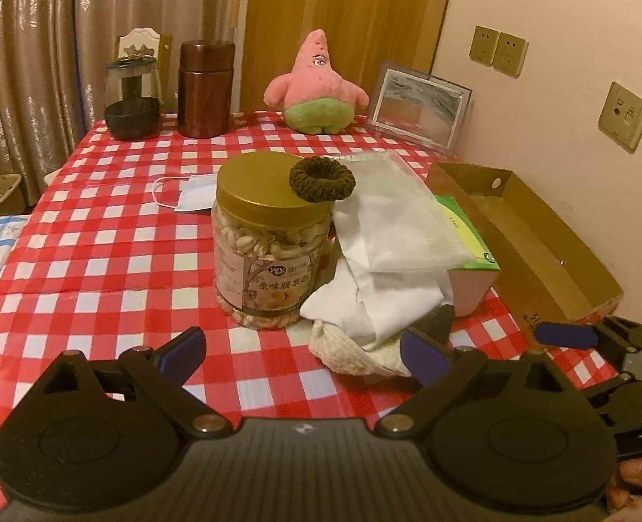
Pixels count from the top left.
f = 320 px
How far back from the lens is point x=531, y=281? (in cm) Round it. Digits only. 32
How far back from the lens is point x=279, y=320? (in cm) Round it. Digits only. 29
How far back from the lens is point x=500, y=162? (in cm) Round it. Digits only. 59
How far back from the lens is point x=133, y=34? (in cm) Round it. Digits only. 84
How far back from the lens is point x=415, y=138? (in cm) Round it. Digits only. 68
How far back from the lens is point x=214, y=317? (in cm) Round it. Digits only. 29
